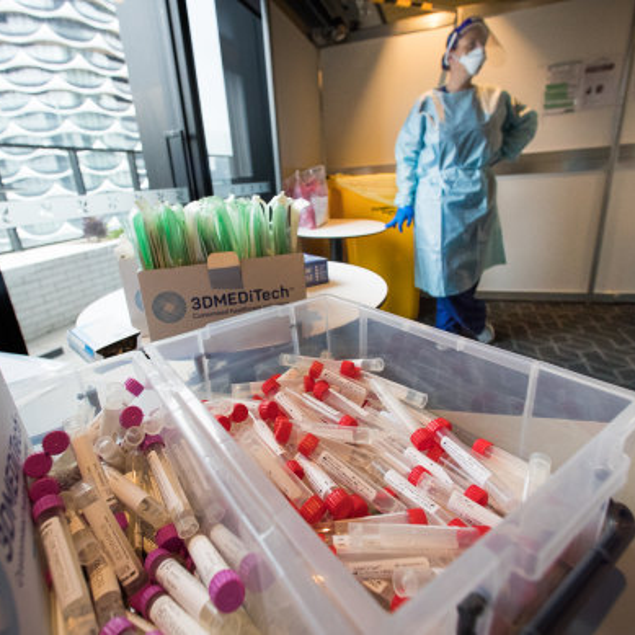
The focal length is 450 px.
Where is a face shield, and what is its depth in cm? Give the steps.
Position in the image: (480, 31)
Edges: (444, 49), (497, 39)
Span in pixels = sqrt((497 - 444)^2 + (49 - 39)^2) = 54 px
True span ≈ 23.0 cm
Distance from the camera = focal length * true span / span in pixels = 450 * 23.0 / 54 = 191.7 cm
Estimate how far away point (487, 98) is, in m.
1.955
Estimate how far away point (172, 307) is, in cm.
94.5
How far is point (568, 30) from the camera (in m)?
2.492
